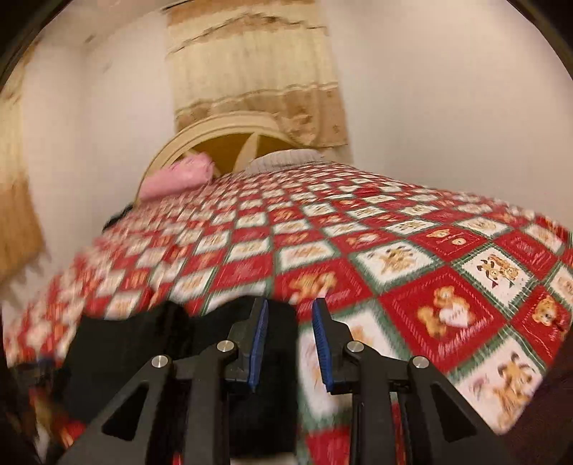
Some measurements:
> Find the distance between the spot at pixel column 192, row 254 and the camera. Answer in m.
About 0.456 meters
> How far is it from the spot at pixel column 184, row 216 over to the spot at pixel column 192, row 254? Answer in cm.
About 38.7 centimeters
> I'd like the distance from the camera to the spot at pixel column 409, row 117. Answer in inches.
About 53.6 inches
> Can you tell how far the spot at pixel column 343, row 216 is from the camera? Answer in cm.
About 51.2 centimeters
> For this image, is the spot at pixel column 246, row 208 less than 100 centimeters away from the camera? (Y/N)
Y
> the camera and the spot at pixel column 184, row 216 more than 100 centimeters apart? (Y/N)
N
